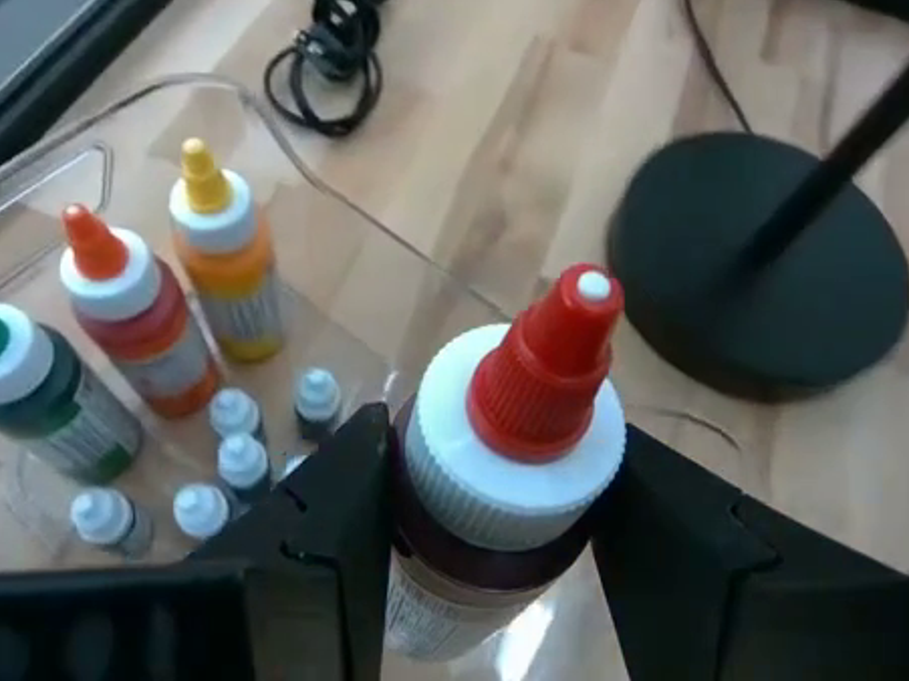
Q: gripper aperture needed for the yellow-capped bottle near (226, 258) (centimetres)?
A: 3.1 centimetres
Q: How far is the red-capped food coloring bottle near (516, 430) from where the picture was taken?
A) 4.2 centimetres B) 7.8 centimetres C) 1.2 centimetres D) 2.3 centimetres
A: B
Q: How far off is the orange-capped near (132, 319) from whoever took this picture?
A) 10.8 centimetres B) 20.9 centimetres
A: B
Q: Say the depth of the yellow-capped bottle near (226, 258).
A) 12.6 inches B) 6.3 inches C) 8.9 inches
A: C
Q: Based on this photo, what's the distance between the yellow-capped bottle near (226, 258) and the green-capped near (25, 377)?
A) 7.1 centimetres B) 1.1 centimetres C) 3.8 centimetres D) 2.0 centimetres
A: A
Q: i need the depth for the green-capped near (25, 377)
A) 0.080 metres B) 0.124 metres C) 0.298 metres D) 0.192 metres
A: D
